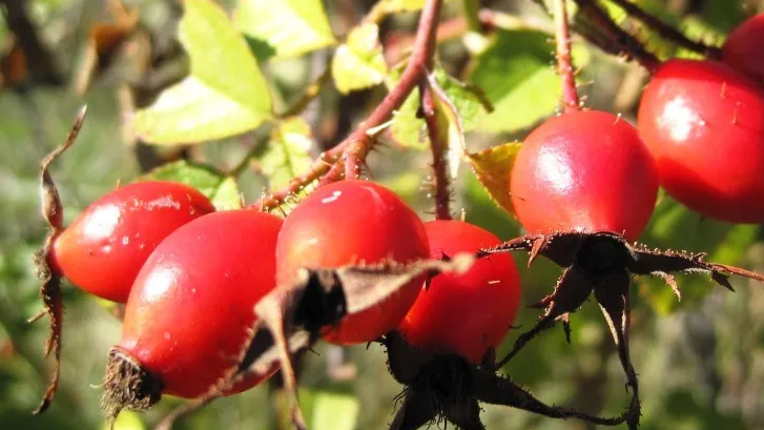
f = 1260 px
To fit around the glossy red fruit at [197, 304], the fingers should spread 12 mm.
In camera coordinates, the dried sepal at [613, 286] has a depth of 96 mm.
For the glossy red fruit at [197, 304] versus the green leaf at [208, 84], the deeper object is the green leaf.
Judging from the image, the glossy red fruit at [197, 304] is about 17 mm long.
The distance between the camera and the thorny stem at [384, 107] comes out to 108 mm.
